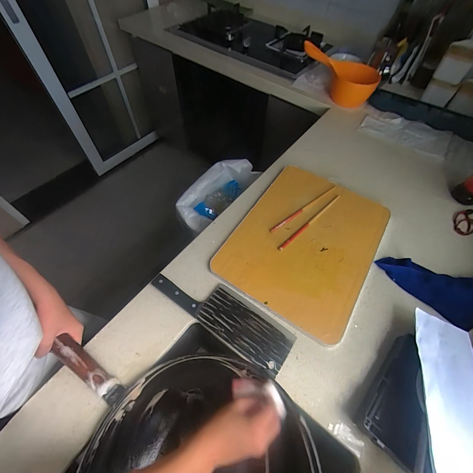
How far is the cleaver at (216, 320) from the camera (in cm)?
48.3
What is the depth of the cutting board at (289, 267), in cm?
58.0
